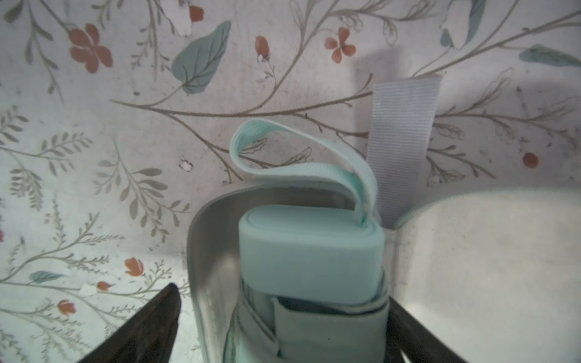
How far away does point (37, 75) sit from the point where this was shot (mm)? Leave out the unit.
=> 92
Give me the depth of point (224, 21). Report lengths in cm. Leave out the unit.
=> 8.3
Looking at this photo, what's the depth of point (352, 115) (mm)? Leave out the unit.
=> 89
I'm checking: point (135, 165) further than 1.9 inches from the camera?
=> Yes.
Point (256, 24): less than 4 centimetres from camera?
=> No.
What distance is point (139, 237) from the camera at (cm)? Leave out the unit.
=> 10.9
